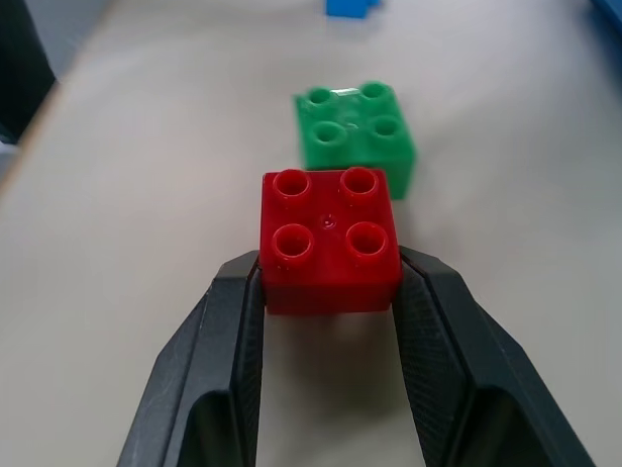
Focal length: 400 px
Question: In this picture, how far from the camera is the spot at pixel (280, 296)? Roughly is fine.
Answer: 9 cm

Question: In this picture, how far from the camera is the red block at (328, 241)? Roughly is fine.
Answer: 9 cm

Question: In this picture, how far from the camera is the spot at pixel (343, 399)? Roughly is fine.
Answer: 9 cm

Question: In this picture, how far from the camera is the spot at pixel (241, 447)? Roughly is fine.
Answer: 7 cm

